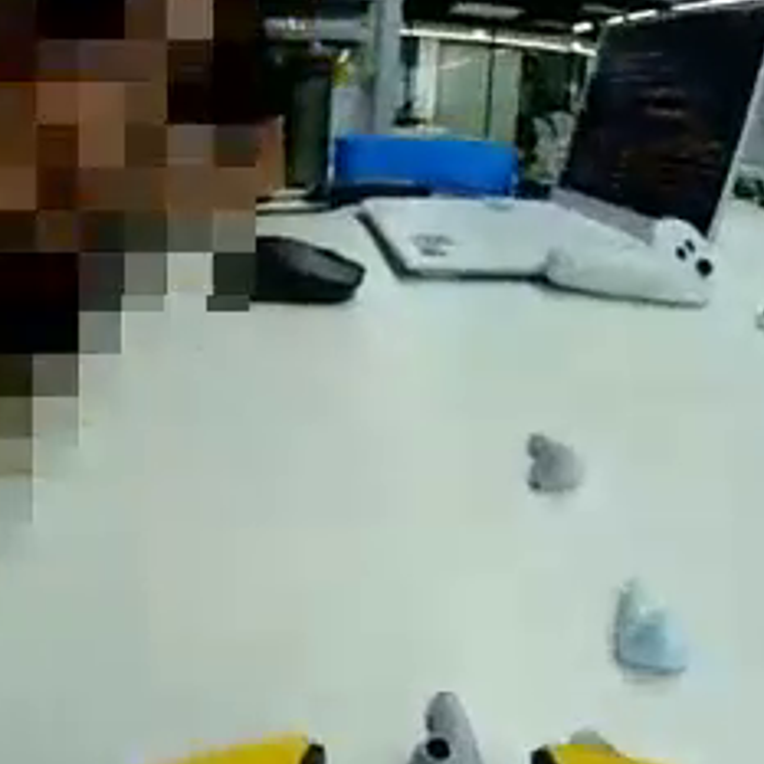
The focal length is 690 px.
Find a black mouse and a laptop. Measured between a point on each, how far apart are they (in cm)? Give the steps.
Black mouse: at (293, 270), depth ≈ 40.8 cm
Laptop: at (680, 83), depth ≈ 57.2 cm
Difference across the image ≈ 39.2 cm
Depth difference = 57.2 − 40.8 = 16.4 cm
Straight-line distance = √(difference across the image² + depth difference²) = √(39.2² + 16.4²) = 42.5 cm
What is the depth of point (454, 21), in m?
5.199
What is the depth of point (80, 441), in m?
0.245
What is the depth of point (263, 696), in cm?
14.4
